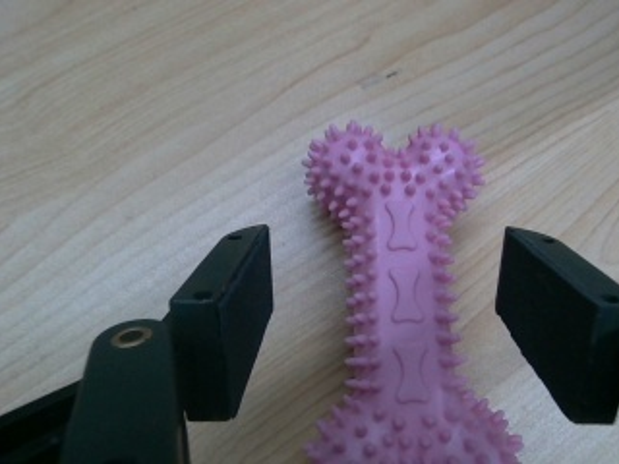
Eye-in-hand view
(1) Estimate the camera's range to the pink spiky bone toy @ <405, 290>. A rough figure will do. Answer in a sentence.
Solution: The distance from the camera to the pink spiky bone toy @ <405, 290> is 0.09 metres.
(2) Let me check the distance from the spot at <418, 333> to the pink spiky bone toy @ <405, 290>. A rough figure will do. Answer in a sentence.
Solution: The straight-line distance between the spot at <418, 333> and the pink spiky bone toy @ <405, 290> is 0.01 metres.
(3) How far away from the viewer does the spot at <335, 368> sit? A rough figure will do. Answer in a sentence.
Solution: The estimated depth of the spot at <335, 368> from the camera is 0.14 metres.
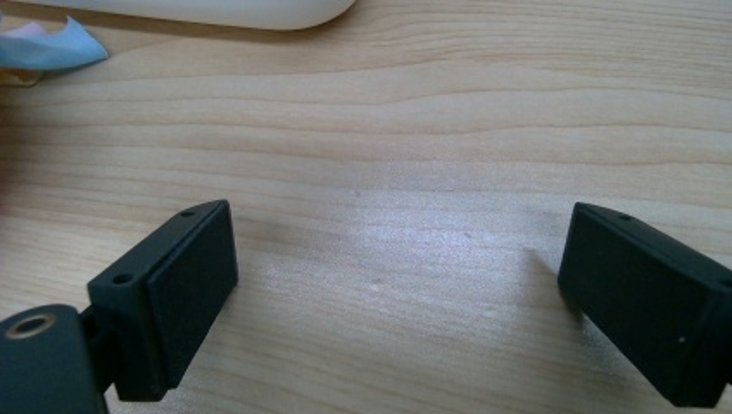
(4) Estimate the camera's range to the spot at <168, 294>. A rough figure will do. Answer in a sentence.
Solution: The distance from the camera to the spot at <168, 294> is 0.06 metres.
(5) Let me check the distance from the blue tassel scrap @ <54, 45> to the spot at <168, 294>. A rough figure will do. Answer in a sentence.
Solution: The straight-line distance between the blue tassel scrap @ <54, 45> and the spot at <168, 294> is 0.12 metres.
(6) How far away from the viewer does the spot at <537, 261> sit? A rough figure will do. Answer in a sentence.
Solution: The estimated depth of the spot at <537, 261> from the camera is 0.10 metres.
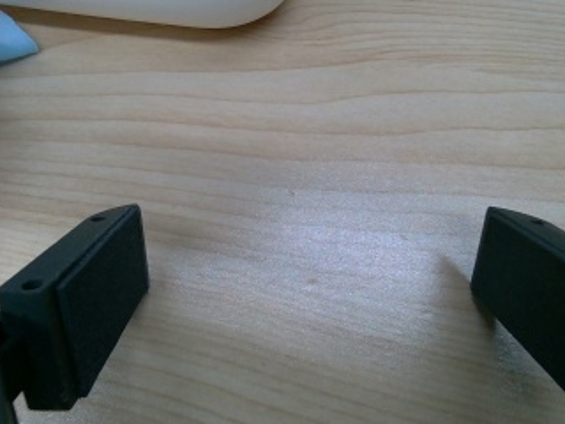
(7) Estimate the camera's range to the spot at <557, 235>. A rough figure will do. Answer in a sentence.
Solution: The distance from the camera to the spot at <557, 235> is 0.07 metres.
(8) Let me check the distance from the spot at <525, 343> to the spot at <210, 211>. A rough figure will do. Answer in a sentence.
Solution: The straight-line distance between the spot at <525, 343> and the spot at <210, 211> is 0.08 metres.
(9) How far away from the viewer does the spot at <497, 333> sit? A rough figure will do. Answer in a sentence.
Solution: The estimated depth of the spot at <497, 333> from the camera is 0.09 metres.
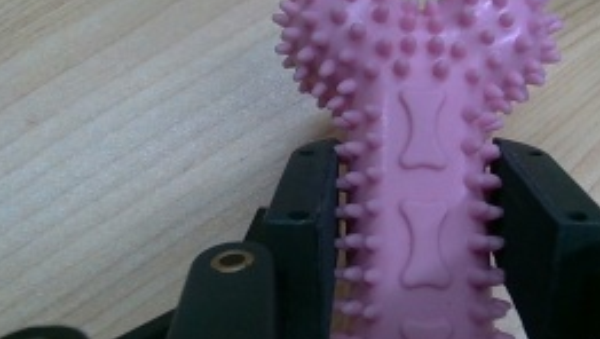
(10) Estimate the camera's range to the spot at <314, 234>. A rough figure will do. Answer in a sentence.
Solution: The distance from the camera to the spot at <314, 234> is 0.07 metres.
(11) Let me check the distance from the spiky pink bone toy @ <420, 209> to the spot at <239, 234>. A rough figure will do. Answer in a sentence.
Solution: The straight-line distance between the spiky pink bone toy @ <420, 209> and the spot at <239, 234> is 0.07 metres.
(12) How far away from the viewer does the spiky pink bone toy @ <420, 209> sit? A rough figure will do. Answer in a sentence.
Solution: The estimated depth of the spiky pink bone toy @ <420, 209> from the camera is 0.08 metres.
